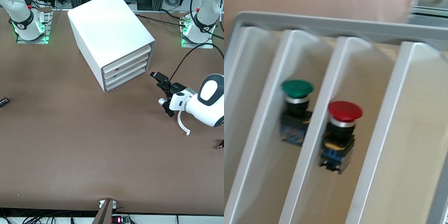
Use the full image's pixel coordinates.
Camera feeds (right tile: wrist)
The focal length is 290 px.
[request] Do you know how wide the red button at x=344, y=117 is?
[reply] 24 mm
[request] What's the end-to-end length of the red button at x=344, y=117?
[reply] 36 mm
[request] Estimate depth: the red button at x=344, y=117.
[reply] 306 mm
